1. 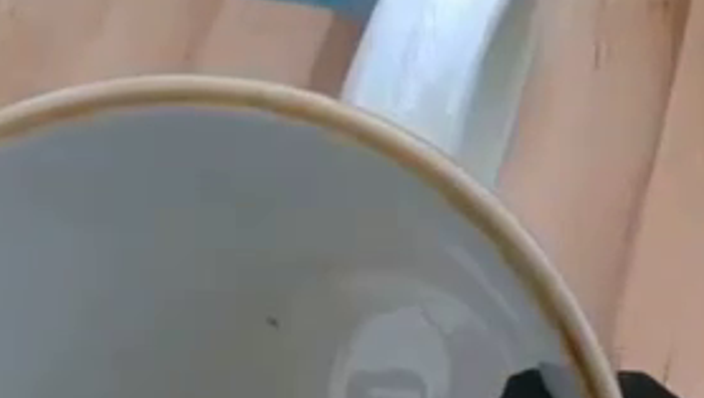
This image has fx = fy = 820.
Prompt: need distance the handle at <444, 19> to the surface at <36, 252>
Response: I'd say 5.9cm.

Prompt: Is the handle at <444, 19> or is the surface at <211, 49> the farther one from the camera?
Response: The surface at <211, 49> is deeper.

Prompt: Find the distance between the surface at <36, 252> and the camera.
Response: 11.4cm, roughly.

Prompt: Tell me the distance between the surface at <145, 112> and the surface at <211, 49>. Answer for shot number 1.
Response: Roughly 25.6cm in a straight line.

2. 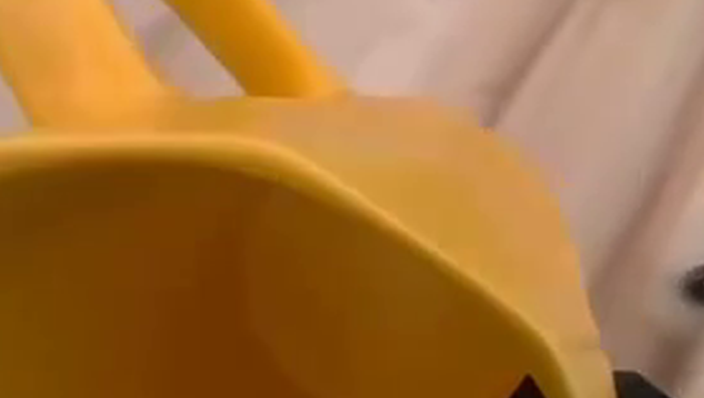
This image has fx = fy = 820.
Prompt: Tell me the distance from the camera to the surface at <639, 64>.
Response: Depth: 37.7cm.

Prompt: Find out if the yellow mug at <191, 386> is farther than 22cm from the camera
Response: no

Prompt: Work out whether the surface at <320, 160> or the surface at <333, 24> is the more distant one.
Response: The surface at <333, 24>.

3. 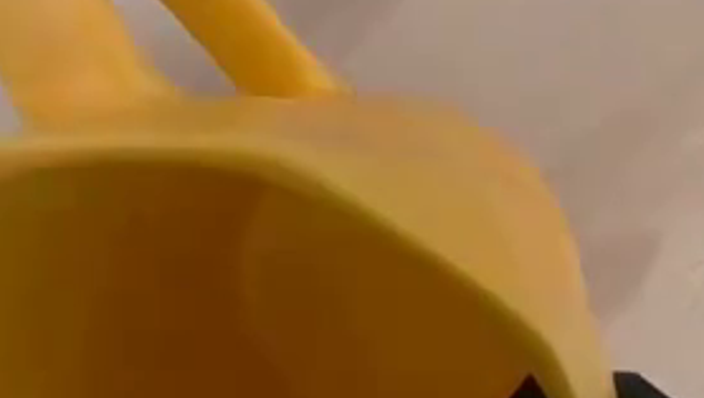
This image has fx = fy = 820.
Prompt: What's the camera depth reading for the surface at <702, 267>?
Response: The camera is 20.9cm from the surface at <702, 267>.

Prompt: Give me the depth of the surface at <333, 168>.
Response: Depth: 7.5cm.

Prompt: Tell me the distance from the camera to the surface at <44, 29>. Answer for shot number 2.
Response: Estimated at 9.1cm.

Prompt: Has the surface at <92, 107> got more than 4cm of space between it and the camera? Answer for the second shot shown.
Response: yes

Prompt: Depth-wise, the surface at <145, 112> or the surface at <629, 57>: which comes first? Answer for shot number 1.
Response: the surface at <145, 112>

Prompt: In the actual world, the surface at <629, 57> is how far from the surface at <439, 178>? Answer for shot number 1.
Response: I get 25.4cm.

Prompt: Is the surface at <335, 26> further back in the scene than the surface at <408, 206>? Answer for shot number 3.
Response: yes

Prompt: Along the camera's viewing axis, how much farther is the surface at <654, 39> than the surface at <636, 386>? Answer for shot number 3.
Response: Around 10.2cm deeper.

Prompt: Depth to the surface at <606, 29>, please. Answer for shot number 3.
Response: Close to 19.8cm.

